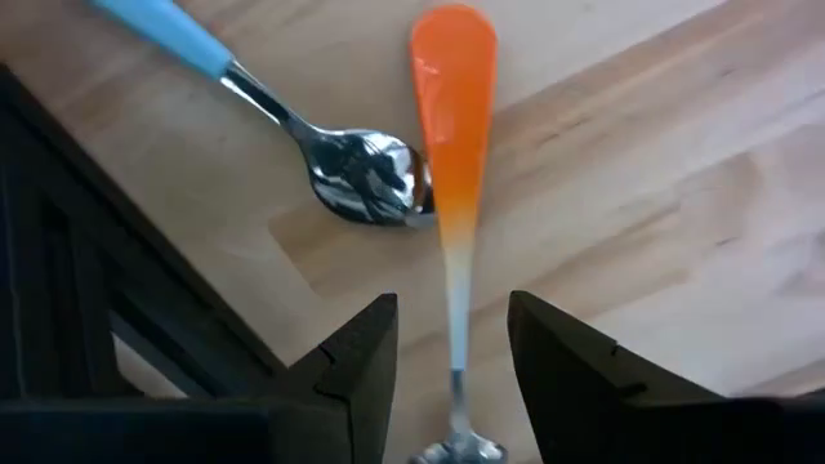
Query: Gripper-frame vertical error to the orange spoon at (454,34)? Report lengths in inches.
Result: up by 2.6
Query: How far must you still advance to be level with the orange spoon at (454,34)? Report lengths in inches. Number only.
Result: 0.5
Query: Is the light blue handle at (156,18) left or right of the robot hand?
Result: left
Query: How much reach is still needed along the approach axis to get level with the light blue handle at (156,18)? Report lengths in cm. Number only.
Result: 0.7
